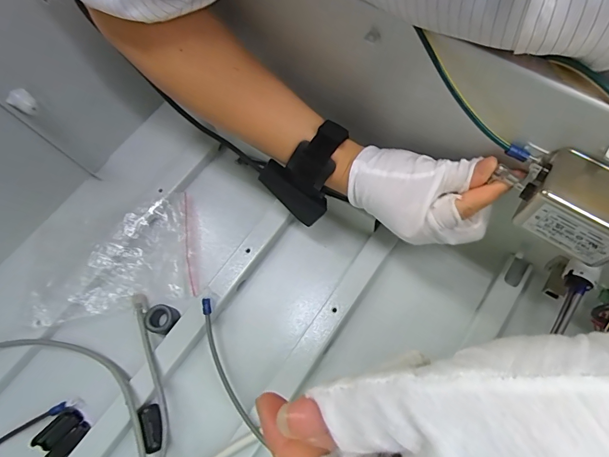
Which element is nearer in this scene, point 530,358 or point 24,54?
point 530,358

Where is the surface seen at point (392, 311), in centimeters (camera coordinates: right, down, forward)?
(9.1, 8.4, 38.4)

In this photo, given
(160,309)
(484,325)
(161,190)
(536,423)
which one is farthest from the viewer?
(161,190)

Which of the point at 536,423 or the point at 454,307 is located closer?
the point at 536,423

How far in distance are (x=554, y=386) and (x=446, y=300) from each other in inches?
11.68

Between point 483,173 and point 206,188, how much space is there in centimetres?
31.2

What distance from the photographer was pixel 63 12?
1.212 ft

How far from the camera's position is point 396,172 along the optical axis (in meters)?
0.289

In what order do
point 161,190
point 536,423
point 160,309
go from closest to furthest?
1. point 536,423
2. point 160,309
3. point 161,190

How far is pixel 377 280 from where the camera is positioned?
15.42 inches

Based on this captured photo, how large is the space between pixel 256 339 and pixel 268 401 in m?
0.251

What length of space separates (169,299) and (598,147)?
395 millimetres

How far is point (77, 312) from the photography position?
0.423 meters

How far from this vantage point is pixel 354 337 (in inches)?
14.81

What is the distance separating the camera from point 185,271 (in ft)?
1.398

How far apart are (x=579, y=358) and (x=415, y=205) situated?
0.628ft

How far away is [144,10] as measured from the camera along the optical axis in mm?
265

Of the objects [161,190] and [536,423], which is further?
[161,190]

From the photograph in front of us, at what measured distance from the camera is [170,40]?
0.295m

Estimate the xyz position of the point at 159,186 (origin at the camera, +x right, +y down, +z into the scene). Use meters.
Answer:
(-0.164, -0.048, 0.460)

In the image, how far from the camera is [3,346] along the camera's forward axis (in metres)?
0.411

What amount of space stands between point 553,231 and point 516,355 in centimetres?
16.7

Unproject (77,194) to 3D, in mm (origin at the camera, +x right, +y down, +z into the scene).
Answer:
(-269, -41, 490)
